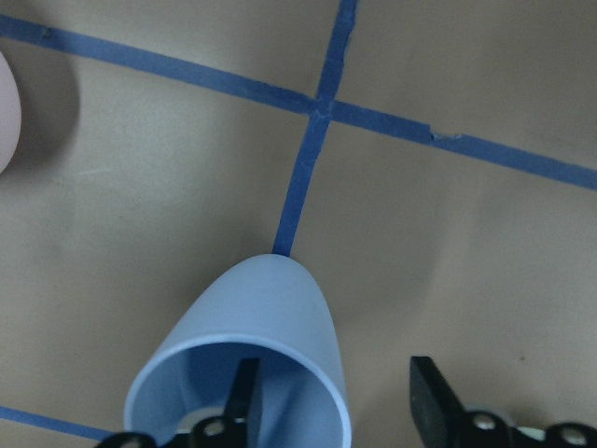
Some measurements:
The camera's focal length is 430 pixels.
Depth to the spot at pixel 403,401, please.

10.4 in

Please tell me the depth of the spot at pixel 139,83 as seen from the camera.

8.4 in

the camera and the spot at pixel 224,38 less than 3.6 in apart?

No

